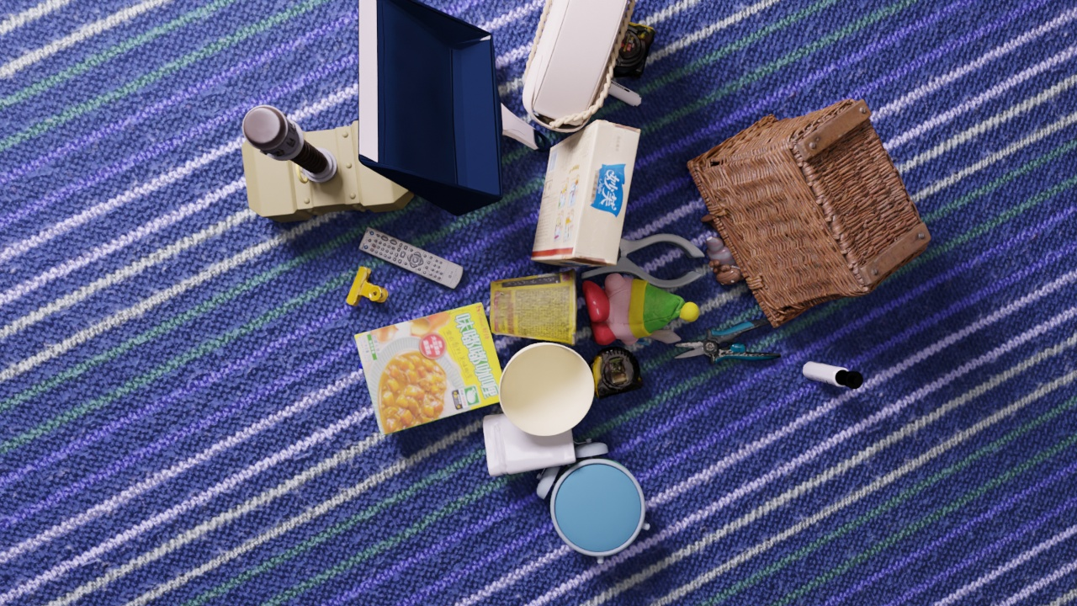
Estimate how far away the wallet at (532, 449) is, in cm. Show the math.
Edges: (485, 446), (574, 446)
Actual size parallel to the image plane ≈ 11.6 cm
Size in pixels = 574 - 485 = 89 px
Focal length ≈ 770 px
Depth = focal length · actual size / size in pixels = 770 · 11.6 / 89 = 100.4 cm
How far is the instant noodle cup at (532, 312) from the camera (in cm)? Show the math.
Edges: (489, 308), (577, 308)
Actual size parallel to the image plane ≈ 11.2 cm
Size in pixels = 577 - 489 = 88 px
Depth = focal length · actual size / size in pixels = 770 · 11.2 / 88 = 98.0 cm
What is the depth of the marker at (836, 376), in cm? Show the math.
Edges: (802, 369), (863, 382)
Actual size parallel to the image plane ≈ 8.1 cm
Size in pixels = √((863 - 802)² + (382 - 369)²) = 62 px
Depth = focal length · actual size / size in pixels = 770 · 8.1 / 62 = 100.6 cm
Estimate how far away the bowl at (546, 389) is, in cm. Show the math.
Edges: (499, 389), (595, 389)
Actual size parallel to the image plane ≈ 12.2 cm
Size in pixels = 595 - 499 = 96 px
Depth = focal length · actual size / size in pixels = 770 · 12.2 / 96 = 97.9 cm
